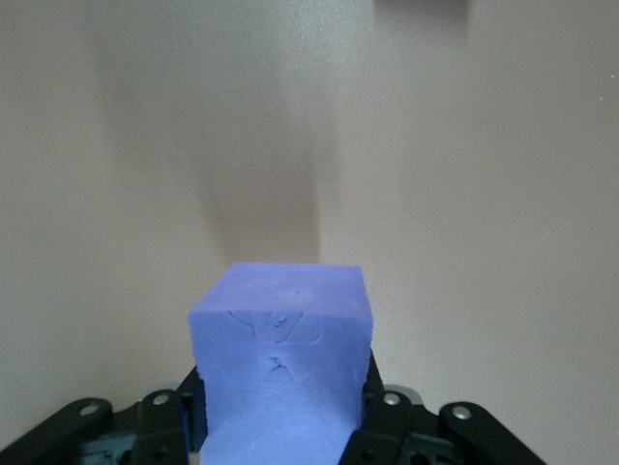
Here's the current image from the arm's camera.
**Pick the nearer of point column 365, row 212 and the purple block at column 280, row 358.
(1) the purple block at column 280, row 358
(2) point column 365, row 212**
(1) the purple block at column 280, row 358

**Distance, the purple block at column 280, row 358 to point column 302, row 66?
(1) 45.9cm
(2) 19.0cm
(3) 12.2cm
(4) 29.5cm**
(2) 19.0cm

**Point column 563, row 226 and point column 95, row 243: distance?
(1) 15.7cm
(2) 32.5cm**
(2) 32.5cm

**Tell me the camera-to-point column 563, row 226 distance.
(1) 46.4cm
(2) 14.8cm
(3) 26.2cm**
(3) 26.2cm

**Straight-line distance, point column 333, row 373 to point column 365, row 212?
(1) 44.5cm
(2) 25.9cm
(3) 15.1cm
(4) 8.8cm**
(3) 15.1cm

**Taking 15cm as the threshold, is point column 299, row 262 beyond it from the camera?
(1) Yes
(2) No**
(1) Yes

